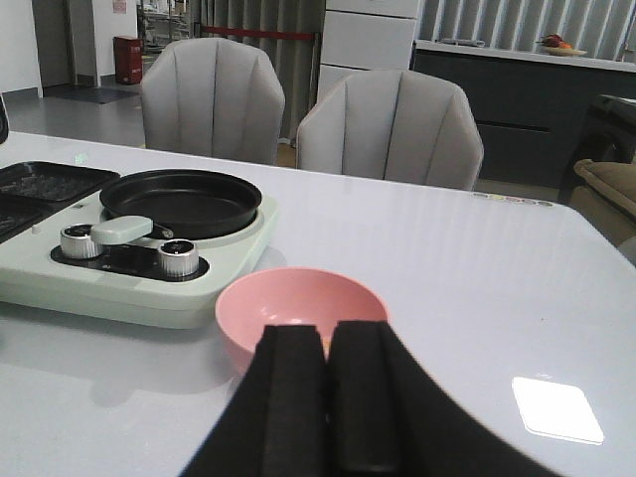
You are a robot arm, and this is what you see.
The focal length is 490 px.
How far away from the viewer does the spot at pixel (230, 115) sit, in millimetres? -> 1764 millimetres
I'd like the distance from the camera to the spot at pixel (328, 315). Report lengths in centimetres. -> 42.1 centimetres
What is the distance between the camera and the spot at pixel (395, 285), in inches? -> 21.4 inches
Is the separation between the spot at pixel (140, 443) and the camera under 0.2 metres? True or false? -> false
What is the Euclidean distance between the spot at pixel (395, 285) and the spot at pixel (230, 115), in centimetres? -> 136.3 centimetres
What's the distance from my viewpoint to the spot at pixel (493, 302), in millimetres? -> 530 millimetres
